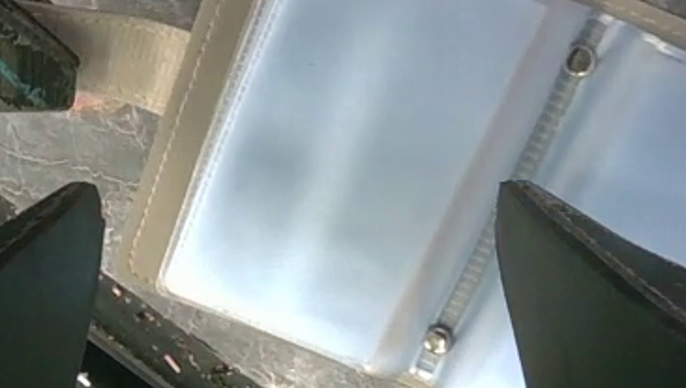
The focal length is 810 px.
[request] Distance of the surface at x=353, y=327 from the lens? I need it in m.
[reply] Close to 0.189m.
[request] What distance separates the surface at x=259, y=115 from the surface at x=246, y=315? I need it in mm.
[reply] Roughly 46mm in a straight line.
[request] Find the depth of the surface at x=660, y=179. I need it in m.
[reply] 0.159m from the camera.
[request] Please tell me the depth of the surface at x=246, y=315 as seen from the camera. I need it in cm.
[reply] The depth is 18.8cm.
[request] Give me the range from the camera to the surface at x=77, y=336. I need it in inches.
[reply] I'd estimate 5.2in.
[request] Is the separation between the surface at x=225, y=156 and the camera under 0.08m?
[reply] Nope.
